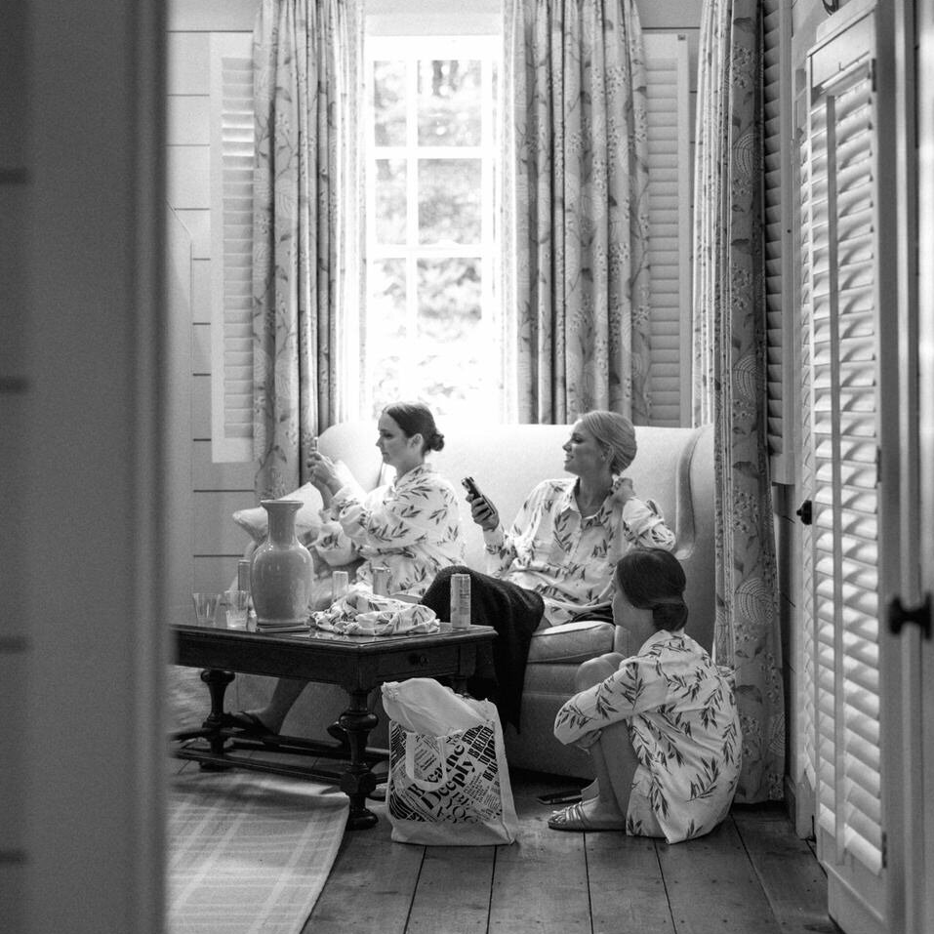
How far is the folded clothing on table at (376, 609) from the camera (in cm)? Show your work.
Endpoints: (312, 617), (436, 617)
Actual size: about 36.6 cm
Size in pixels = 436 - 312 = 124 px
Focal length: about 1650 px
Distance = focal length * actual size / size in pixels = 1650 * 36.6 / 124 = 487.0 cm
